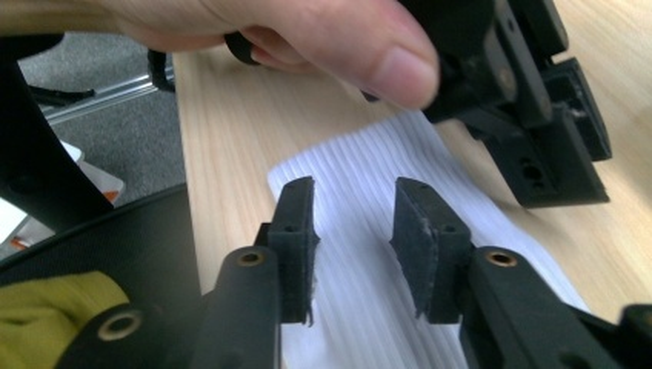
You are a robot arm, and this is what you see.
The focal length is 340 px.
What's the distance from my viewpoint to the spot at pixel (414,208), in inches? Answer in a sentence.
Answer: Measured from the camera, the spot at pixel (414,208) is 3.3 inches away.
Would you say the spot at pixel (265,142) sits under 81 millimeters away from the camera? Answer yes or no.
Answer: No.
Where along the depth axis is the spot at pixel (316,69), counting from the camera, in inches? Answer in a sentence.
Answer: The depth of the spot at pixel (316,69) is 7.0 inches.
